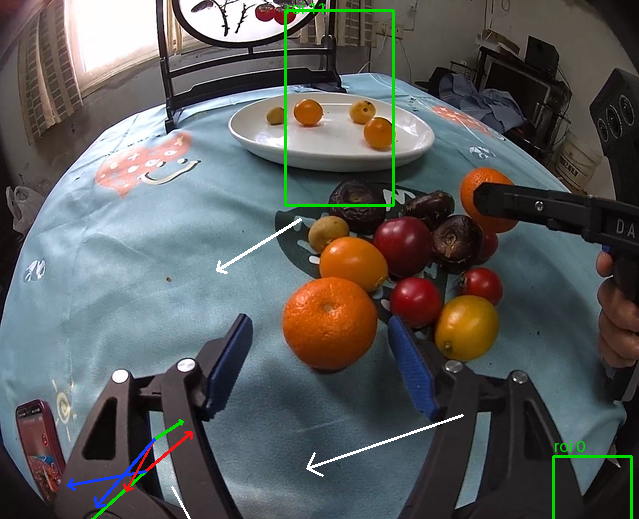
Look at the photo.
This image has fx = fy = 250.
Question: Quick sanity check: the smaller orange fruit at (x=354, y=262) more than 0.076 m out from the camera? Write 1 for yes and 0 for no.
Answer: 1

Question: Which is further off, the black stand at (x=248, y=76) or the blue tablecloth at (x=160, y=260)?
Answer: black stand

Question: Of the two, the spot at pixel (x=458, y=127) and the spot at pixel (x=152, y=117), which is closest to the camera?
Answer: spot at pixel (x=458, y=127)

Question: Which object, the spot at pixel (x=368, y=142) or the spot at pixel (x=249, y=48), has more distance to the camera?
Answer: spot at pixel (x=249, y=48)

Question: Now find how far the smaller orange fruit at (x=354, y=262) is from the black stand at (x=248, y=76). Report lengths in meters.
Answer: 0.470

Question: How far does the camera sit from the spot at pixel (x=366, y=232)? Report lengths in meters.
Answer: 0.180

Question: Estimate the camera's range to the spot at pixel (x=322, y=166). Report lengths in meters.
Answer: 0.206

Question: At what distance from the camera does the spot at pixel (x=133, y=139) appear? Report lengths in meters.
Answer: 0.328

